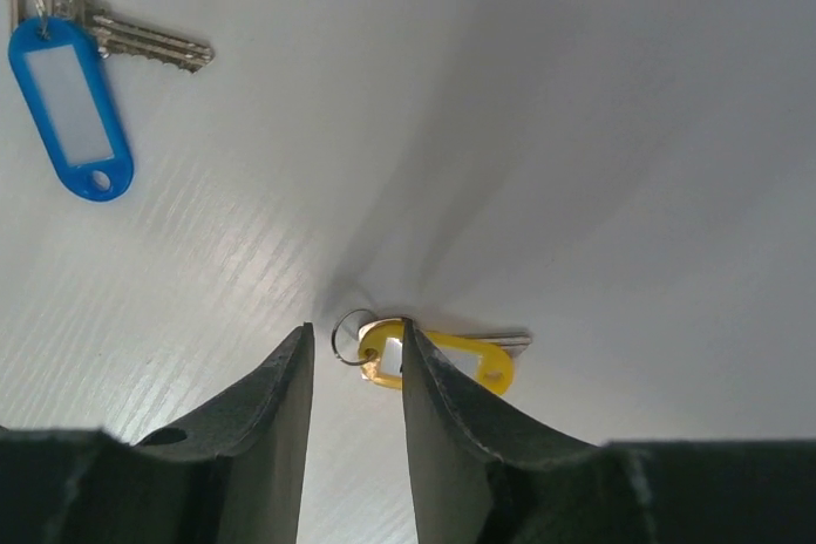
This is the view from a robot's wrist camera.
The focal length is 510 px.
Q1. If you listed the objects in the order a Hebrew reader scans a line, which comes last, the yellow key near column 482, row 366 or the blue key near column 72, row 106?
A1. the blue key

Q2. As a diptych made by cutting this image in two, which panel omits the blue key near column 72, row 106, left or right?
A2. right

